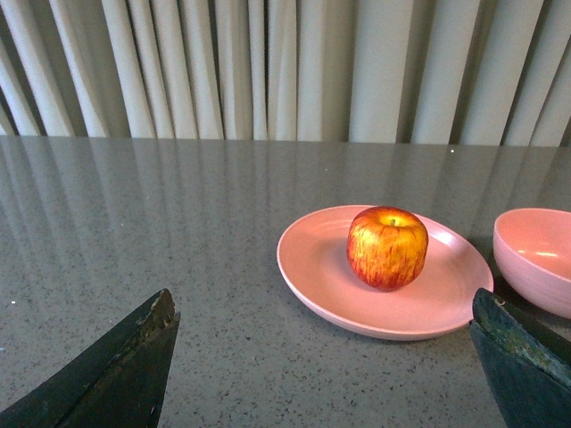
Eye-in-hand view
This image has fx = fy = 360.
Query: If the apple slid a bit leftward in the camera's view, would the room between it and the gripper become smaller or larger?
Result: Smaller.
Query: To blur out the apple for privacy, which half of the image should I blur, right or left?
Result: Right.
